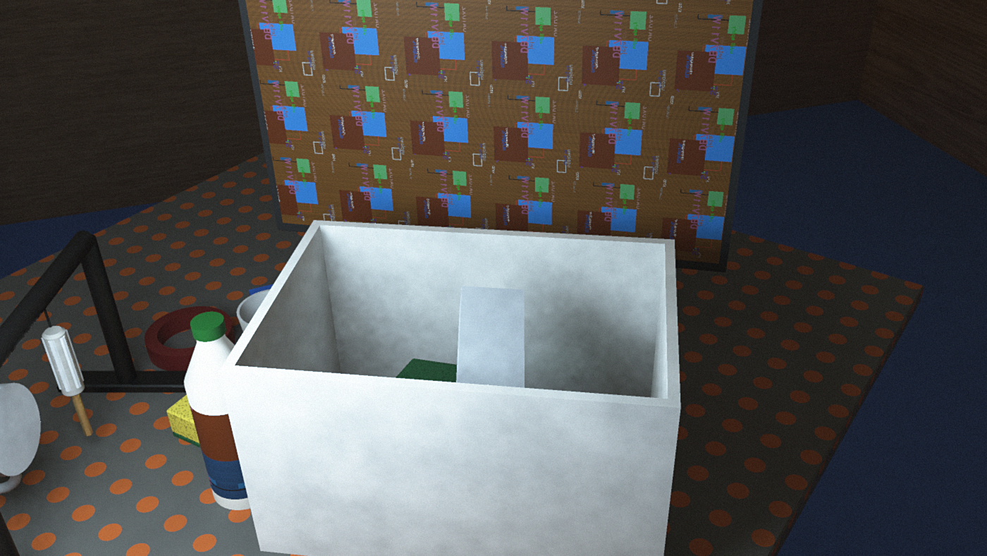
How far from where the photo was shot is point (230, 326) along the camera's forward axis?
116.3 centimetres

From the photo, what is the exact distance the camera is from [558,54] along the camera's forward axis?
951 mm

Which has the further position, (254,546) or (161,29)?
(161,29)

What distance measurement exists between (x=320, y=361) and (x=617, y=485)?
38.2cm

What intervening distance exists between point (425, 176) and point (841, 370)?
1.788 feet

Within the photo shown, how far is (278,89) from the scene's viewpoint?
1044mm

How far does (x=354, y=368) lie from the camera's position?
107.8cm

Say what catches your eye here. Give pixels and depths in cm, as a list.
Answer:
- screwdriver (66,370): 93.3 cm

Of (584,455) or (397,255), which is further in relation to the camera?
(397,255)

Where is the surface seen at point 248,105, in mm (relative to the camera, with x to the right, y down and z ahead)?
(-872, -614, 3280)

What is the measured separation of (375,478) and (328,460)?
44 mm

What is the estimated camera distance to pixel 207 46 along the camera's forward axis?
10.283 ft

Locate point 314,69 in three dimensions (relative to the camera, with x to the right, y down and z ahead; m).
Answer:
(-0.198, -0.231, 1.020)

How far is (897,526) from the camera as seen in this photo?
6.618 feet

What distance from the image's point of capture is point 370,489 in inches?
32.31

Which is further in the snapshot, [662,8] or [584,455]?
[662,8]

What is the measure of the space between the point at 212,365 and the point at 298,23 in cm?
38.6

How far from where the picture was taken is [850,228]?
10.187 ft
